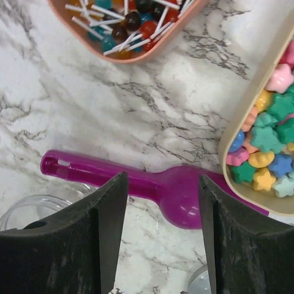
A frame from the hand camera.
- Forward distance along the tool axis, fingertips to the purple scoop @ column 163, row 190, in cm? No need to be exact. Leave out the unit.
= 3
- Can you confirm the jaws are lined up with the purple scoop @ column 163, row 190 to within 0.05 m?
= no
